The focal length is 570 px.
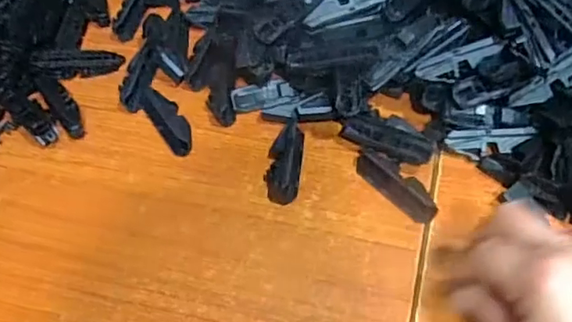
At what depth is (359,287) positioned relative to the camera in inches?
15.50

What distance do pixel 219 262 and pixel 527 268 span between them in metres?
0.208

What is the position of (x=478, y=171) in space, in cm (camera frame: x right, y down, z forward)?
(15.0, 0.8, 44.5)

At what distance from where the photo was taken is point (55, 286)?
0.406m

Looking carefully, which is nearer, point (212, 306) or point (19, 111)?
point (212, 306)

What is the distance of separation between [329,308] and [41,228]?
227 mm

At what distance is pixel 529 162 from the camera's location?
44.0 centimetres

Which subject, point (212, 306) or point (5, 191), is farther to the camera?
point (5, 191)

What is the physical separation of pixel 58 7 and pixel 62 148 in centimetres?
16.5

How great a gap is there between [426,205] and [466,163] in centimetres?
6.1

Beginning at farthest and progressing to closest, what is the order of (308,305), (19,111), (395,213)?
(19,111) > (395,213) > (308,305)

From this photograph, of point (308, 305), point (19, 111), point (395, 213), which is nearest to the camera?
point (308, 305)

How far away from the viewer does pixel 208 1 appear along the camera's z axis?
1.829 ft

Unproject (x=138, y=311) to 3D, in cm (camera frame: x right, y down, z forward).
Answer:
(-10.1, 10.4, 39.2)

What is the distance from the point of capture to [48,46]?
529 mm

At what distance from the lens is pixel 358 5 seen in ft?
1.530

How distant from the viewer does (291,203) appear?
0.436m

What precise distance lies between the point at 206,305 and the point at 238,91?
0.611 feet

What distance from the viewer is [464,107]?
17.20 inches

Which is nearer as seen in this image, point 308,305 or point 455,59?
point 308,305

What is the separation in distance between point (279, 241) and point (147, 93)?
18.6 centimetres

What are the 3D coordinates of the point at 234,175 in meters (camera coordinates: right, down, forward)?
(-0.042, 0.012, 0.457)

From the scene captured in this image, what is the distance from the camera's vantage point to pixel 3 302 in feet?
1.314
